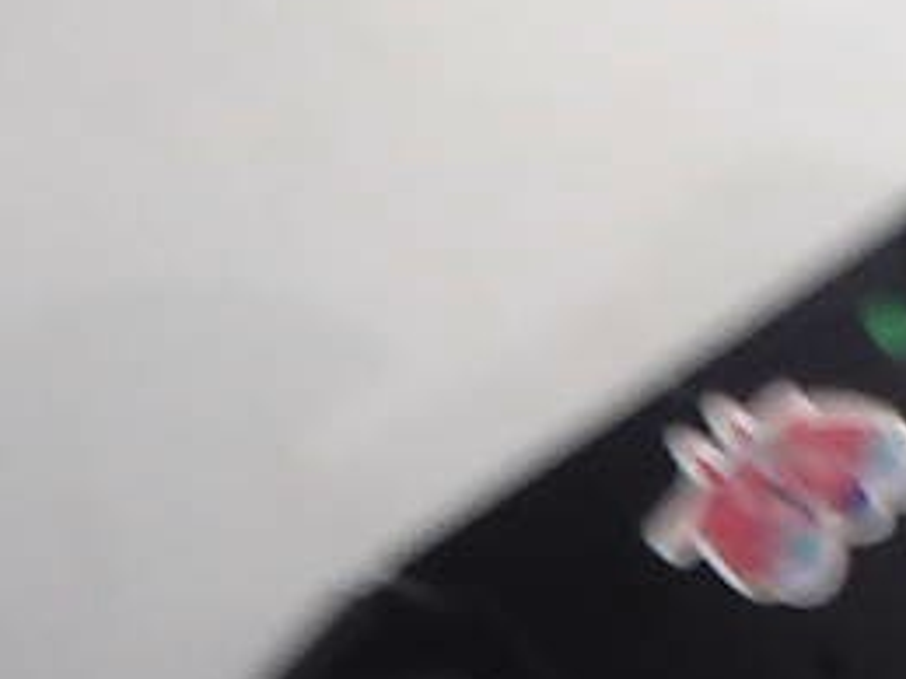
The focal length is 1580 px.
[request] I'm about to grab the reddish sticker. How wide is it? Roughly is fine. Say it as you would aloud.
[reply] four centimetres
